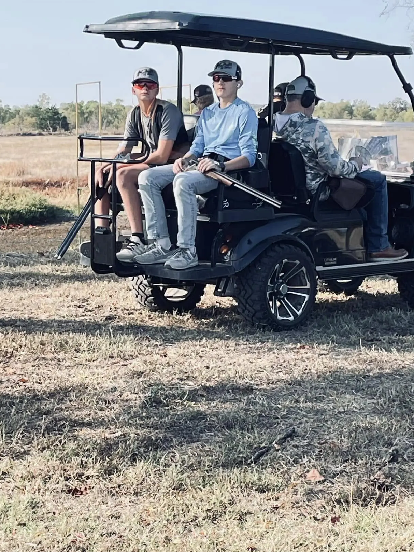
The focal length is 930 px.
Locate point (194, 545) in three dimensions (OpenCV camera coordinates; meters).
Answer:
(-0.05, 0.96, 3.35)

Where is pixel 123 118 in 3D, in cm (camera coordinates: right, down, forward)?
(-245, -463, 2748)

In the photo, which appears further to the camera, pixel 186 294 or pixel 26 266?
pixel 26 266

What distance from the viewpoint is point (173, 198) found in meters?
6.65

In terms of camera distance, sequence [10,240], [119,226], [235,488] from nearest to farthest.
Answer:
[235,488]
[119,226]
[10,240]

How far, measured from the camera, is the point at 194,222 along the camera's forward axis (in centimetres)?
635

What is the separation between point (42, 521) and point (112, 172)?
10.6 ft

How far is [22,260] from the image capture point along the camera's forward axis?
10770 mm

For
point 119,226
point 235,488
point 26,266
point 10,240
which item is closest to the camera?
point 235,488

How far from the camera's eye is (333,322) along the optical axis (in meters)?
7.17

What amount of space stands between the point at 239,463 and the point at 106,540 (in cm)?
89

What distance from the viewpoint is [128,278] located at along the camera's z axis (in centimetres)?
863

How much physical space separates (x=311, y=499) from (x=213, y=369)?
1.97 m

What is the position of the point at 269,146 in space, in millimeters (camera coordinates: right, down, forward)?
(448, -933, 6728)

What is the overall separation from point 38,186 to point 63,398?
1789cm

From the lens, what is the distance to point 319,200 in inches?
275

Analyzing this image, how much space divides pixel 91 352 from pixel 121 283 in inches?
109

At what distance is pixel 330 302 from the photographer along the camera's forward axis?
8.16 meters

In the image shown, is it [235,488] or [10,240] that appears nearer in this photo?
[235,488]

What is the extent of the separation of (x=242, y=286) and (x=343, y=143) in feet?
5.55

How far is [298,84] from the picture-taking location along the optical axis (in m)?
6.95

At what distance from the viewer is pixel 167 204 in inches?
263

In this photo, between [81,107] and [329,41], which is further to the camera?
[81,107]
